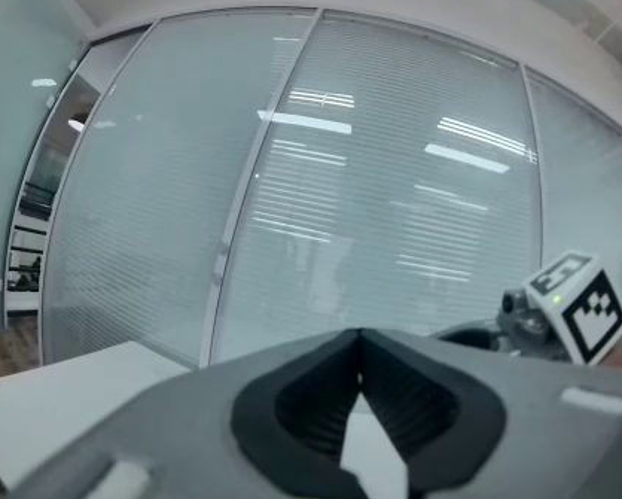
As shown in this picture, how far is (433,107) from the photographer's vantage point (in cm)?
68.1

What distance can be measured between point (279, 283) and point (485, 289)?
2.227ft

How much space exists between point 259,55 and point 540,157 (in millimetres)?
1316

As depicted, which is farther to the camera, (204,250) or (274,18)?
(274,18)

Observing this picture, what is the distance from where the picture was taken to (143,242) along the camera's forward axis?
2.484 ft

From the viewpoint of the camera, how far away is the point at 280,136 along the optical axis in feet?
2.41

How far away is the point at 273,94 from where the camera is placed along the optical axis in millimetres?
744

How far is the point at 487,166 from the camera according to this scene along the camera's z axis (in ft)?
2.10

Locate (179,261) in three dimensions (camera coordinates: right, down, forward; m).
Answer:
(-0.448, 0.047, 0.733)

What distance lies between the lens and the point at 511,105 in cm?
63.7

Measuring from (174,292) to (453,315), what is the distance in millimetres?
915

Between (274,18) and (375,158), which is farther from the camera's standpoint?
(274,18)

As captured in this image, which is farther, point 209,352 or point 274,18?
point 274,18

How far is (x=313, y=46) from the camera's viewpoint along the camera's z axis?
0.76 metres

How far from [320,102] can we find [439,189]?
543mm

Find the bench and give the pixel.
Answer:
(61, 414)

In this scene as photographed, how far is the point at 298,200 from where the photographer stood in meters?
0.71

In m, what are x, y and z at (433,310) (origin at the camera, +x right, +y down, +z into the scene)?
(0.377, 0.201, 0.634)
